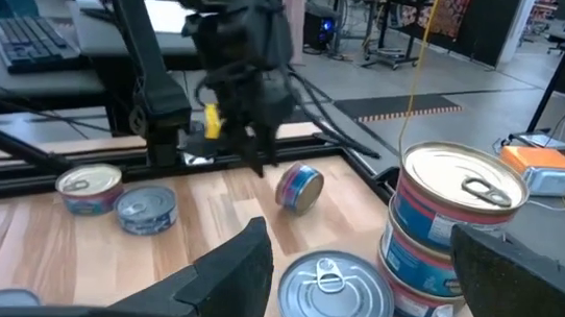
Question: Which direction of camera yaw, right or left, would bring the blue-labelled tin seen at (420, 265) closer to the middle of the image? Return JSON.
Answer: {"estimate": "right"}

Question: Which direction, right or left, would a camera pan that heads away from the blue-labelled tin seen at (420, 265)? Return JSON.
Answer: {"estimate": "left"}

